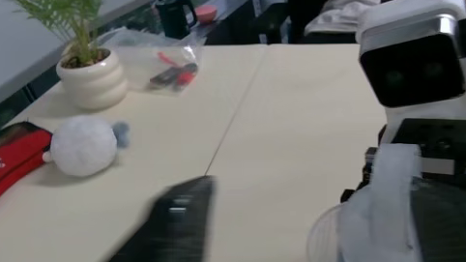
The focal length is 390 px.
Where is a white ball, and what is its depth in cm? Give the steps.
Pixel: (83, 145)
Edge pixels: (83, 116), (83, 176)
Apparent size = 176 - 116 = 60 px
Real size: about 7.5 cm
Depth = focal length * real size / apparent size = 390 * 7.5 / 60 = 48.8 cm
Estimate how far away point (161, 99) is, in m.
0.636
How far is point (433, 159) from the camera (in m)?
0.164
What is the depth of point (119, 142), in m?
0.494
